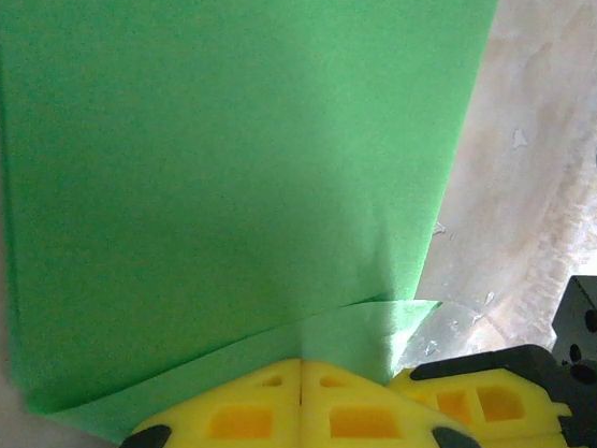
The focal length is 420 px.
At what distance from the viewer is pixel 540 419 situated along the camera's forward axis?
3.94 inches

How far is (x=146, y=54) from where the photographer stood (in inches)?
1.95

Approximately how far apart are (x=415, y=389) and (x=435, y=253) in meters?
0.040

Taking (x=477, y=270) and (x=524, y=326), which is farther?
(x=524, y=326)

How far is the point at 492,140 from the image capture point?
12.7 centimetres

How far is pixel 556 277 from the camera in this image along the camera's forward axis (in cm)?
27.4

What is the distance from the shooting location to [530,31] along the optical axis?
4.76 inches

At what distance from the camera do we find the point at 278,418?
0.067 metres

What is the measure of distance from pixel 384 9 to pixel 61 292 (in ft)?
0.227

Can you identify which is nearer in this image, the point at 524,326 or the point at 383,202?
the point at 383,202

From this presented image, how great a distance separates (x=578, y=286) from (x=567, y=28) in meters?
0.085

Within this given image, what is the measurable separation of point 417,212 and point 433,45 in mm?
40

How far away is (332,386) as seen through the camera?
0.080 meters

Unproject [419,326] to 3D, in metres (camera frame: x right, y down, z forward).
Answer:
(0.039, 0.033, 0.136)

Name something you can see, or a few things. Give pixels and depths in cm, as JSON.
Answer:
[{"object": "paper", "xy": [230, 160], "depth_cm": 6.3}]

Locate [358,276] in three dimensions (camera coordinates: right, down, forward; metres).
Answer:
(0.014, 0.012, 0.100)

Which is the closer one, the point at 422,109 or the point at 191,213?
the point at 191,213

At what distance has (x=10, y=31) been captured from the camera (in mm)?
40
